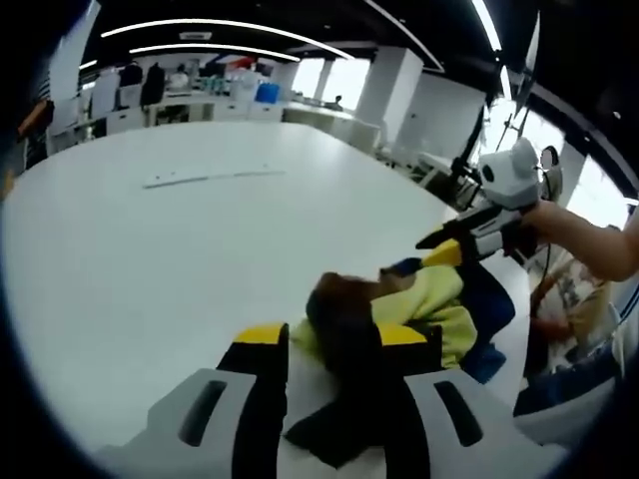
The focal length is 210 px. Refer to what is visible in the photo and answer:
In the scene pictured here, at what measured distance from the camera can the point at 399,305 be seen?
0.135 metres

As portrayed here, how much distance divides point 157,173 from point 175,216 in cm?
16.8

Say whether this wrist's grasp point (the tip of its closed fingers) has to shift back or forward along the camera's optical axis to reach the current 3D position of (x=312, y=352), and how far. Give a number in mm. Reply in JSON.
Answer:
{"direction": "forward", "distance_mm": 24}

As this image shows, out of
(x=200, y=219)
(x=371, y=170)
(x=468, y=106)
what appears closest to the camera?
(x=200, y=219)

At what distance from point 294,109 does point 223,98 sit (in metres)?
0.894

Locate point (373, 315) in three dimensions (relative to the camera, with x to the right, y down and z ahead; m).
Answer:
(0.029, 0.052, 0.130)

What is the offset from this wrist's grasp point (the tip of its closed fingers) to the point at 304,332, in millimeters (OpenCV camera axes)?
(-16, 23, 26)

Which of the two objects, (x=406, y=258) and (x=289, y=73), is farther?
(x=289, y=73)

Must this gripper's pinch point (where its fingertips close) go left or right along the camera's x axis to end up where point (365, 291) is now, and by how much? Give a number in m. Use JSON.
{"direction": "right", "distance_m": 0.029}

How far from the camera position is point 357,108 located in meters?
3.958

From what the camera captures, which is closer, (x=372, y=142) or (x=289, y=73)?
(x=372, y=142)

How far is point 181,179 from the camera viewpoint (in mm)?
299

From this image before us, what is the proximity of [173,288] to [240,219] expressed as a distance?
13.3 cm

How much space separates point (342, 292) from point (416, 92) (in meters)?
5.259

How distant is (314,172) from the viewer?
0.469 m

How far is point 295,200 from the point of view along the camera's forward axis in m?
0.340

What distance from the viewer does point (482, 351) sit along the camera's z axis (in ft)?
0.484

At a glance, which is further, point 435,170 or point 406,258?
point 435,170

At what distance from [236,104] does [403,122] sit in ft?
12.601

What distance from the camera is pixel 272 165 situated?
17.39 inches

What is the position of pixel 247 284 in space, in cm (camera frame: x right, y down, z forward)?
(-7.7, 4.6, 18.8)

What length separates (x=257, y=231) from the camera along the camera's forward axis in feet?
0.833

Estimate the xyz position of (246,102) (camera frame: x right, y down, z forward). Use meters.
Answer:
(-0.839, -1.363, 1.728)

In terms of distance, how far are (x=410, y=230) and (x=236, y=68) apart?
239.73 inches

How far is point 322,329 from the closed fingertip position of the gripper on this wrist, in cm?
1.5

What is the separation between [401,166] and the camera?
3109 millimetres

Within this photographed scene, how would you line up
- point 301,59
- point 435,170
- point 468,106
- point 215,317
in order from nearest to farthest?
point 215,317
point 435,170
point 468,106
point 301,59
